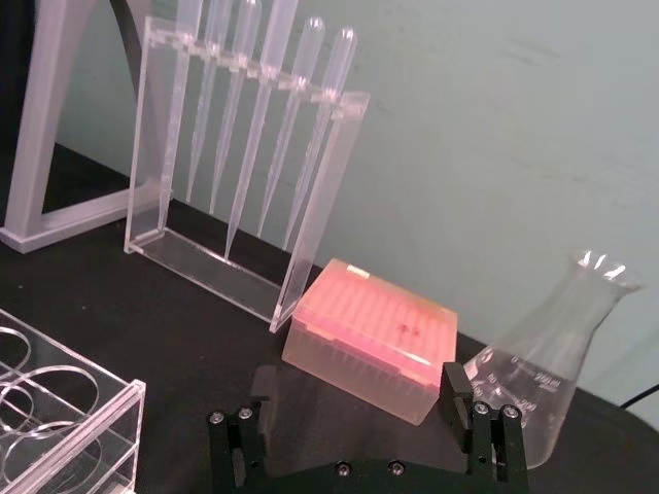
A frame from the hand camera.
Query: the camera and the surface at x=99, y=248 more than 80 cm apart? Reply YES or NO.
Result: NO.
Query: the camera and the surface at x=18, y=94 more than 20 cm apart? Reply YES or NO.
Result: YES.
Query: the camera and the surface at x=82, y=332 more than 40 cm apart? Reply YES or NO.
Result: NO.
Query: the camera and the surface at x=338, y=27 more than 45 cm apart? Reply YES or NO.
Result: YES.
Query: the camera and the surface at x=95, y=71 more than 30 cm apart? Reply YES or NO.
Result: YES.
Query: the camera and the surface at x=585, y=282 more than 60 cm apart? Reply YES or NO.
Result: NO.
